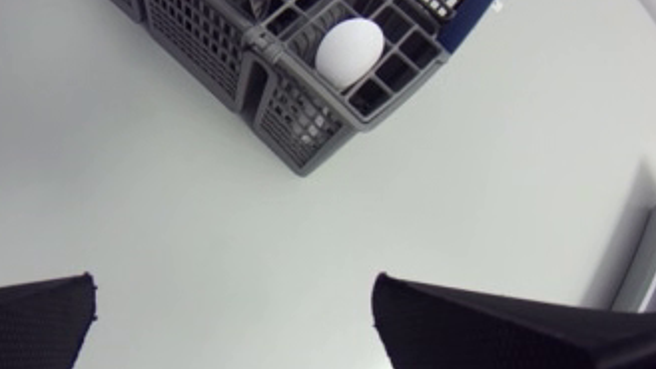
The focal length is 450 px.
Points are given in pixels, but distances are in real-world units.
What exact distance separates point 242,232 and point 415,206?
12.4 centimetres

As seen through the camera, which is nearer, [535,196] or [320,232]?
[320,232]

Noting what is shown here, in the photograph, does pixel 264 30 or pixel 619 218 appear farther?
pixel 619 218

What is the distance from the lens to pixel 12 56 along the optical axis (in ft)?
0.857

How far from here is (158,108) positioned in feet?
0.933

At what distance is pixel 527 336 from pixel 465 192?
0.945 feet

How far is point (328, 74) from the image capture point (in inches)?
7.28

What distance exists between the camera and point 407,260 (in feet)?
1.023

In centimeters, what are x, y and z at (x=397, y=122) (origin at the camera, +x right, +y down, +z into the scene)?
(5.2, -4.5, 33.0)

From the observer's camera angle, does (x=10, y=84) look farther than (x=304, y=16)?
Yes

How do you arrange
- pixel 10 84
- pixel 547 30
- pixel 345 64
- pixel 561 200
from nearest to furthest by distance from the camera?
pixel 345 64 → pixel 10 84 → pixel 561 200 → pixel 547 30

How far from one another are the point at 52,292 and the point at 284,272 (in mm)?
218

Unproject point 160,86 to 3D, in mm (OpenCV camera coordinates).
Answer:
(-112, -67, 288)

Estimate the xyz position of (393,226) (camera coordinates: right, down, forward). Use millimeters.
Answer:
(46, 29, 313)

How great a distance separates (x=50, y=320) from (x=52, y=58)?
268 mm

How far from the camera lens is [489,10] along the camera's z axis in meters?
0.382

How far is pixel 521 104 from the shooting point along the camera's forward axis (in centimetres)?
36.8

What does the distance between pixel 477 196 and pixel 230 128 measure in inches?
7.53

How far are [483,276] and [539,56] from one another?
0.213 meters

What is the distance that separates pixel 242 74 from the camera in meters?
0.232

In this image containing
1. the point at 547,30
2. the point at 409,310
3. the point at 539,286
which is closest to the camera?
the point at 409,310

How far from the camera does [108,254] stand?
0.847 feet

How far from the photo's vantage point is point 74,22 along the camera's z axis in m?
0.279
